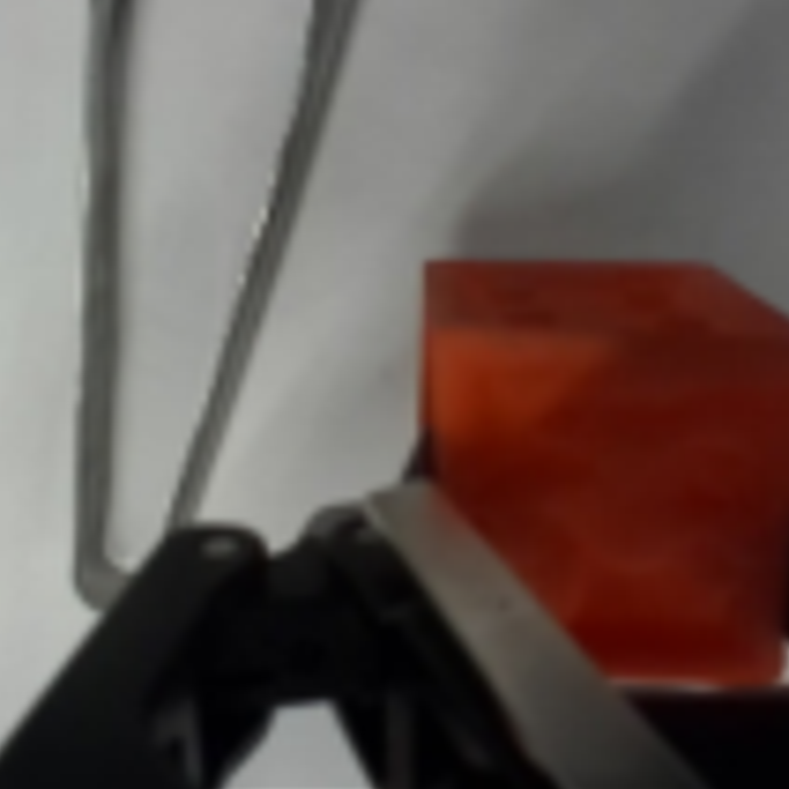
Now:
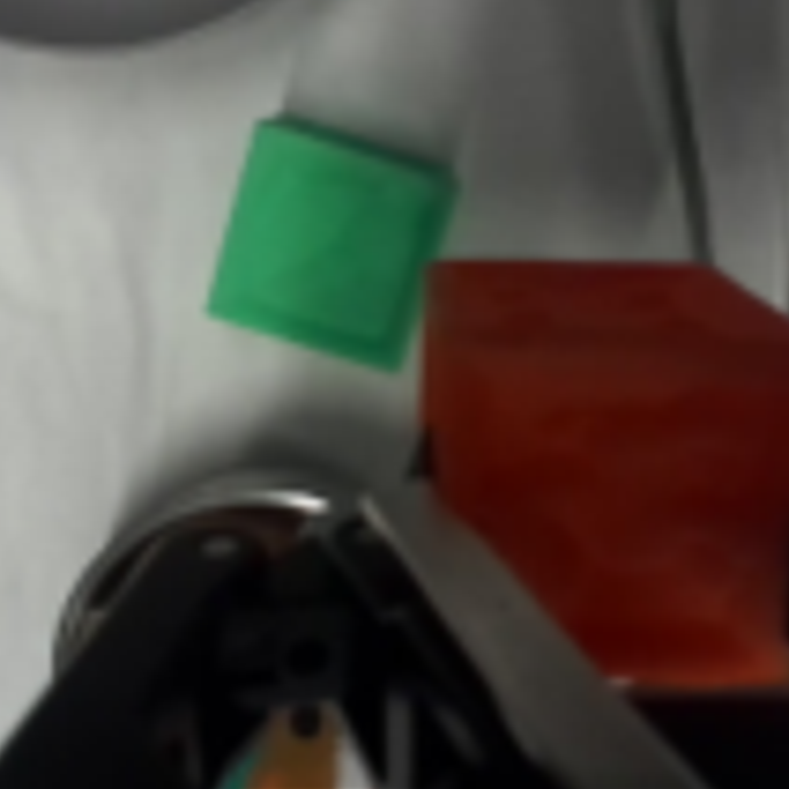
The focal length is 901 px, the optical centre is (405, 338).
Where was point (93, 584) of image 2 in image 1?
out of view
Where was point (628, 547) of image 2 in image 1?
moved
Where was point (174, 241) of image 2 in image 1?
out of view
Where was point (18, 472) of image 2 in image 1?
out of view
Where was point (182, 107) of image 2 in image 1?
out of view
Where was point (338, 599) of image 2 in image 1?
on the gripper
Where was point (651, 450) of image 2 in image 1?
moved
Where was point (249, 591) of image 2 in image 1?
on the gripper
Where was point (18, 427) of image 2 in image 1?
out of view
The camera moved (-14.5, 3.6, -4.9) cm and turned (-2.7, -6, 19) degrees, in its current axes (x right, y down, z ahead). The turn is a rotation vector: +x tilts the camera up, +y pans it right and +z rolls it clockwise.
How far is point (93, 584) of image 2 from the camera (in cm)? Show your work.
In image 1: out of view, so can't triangulate
Depth: about 26.6 cm
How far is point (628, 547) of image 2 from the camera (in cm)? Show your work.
In image 1: it moved, so can't triangulate
Depth: about 12.7 cm
